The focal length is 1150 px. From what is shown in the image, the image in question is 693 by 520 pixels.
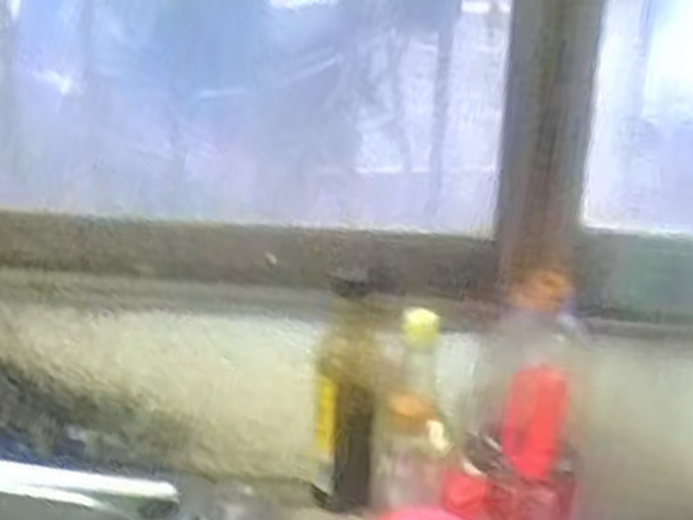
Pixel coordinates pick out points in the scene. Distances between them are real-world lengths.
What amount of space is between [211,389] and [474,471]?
12.81 inches

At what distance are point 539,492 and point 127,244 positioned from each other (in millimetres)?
462

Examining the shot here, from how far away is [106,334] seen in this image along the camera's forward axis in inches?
47.54

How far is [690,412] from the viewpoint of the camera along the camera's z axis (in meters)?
1.160

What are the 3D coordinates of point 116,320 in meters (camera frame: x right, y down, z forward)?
(-0.244, 0.063, 1.196)

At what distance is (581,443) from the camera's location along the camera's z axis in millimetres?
1176

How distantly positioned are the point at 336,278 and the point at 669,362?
328 millimetres

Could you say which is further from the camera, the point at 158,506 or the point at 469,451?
the point at 158,506

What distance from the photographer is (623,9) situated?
1.243m

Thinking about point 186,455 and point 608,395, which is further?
point 186,455

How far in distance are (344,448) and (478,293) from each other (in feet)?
0.735

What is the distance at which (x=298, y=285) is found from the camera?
1150 millimetres

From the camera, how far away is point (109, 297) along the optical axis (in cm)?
118.2

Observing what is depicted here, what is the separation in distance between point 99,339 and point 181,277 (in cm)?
13.4

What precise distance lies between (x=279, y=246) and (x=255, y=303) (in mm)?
77

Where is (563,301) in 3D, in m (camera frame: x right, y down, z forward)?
(0.191, 0.038, 1.034)

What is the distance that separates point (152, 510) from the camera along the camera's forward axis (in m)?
1.189

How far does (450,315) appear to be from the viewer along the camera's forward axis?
3.546 ft

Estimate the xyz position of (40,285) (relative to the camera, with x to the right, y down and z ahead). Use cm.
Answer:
(-32.3, 2.6, 118.7)

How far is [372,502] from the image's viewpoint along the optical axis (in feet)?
3.773

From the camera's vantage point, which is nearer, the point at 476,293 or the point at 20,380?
the point at 476,293
